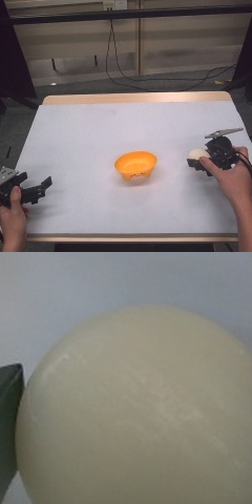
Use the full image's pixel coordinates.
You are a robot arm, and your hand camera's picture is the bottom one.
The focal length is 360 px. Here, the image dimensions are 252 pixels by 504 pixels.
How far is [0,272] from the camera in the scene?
189 mm

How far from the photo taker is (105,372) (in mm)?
78

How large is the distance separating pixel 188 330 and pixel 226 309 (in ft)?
0.31

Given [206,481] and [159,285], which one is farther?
[159,285]

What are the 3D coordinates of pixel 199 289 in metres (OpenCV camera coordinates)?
(0.035, -0.043, 0.174)

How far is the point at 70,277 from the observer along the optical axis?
0.18 meters

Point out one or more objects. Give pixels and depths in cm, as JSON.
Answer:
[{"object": "ball", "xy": [148, 433], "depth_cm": 7.5}]

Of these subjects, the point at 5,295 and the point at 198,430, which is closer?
the point at 198,430

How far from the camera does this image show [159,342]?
3.17 inches

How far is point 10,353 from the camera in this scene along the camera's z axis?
171 millimetres

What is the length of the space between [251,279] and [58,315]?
95 mm

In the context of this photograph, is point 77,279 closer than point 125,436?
No

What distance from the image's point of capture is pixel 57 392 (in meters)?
0.08

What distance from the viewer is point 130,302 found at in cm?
17.5

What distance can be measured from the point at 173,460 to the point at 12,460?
0.04 meters

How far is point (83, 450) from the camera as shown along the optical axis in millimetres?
76

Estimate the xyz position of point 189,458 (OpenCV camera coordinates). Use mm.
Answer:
(13, 16, 74)

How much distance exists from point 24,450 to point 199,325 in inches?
1.97
